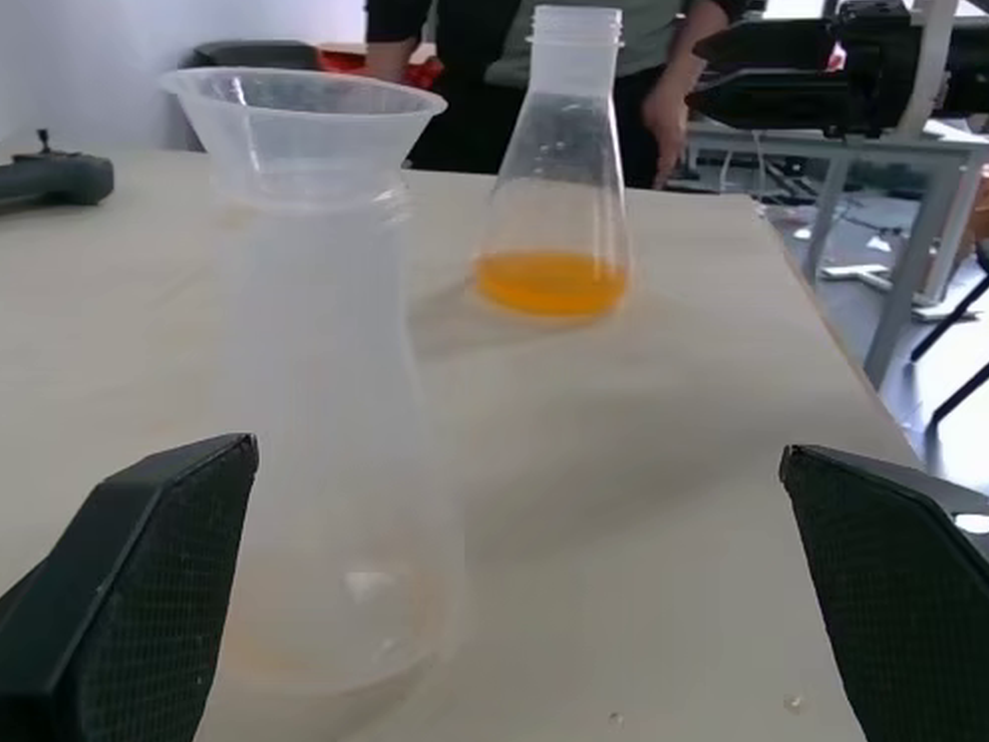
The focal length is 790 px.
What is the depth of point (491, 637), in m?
0.23
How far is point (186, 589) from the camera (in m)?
0.08
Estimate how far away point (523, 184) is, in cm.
42.0
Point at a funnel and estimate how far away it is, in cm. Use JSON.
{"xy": [294, 138], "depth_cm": 14.4}
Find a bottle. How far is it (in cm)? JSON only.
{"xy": [555, 258], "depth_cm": 43.2}
